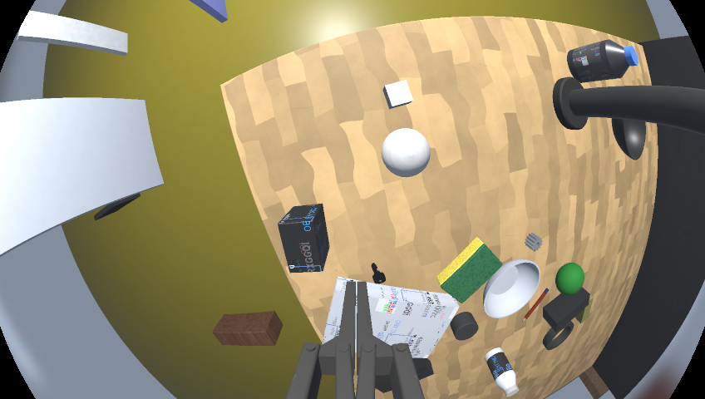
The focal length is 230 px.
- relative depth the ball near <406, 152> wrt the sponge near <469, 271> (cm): -6.5
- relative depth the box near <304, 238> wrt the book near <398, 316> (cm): -6.7
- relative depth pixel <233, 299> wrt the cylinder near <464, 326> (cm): 104.5
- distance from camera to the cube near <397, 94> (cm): 24.5
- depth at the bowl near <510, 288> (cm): 33.6
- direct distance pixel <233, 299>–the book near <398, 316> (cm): 147.7
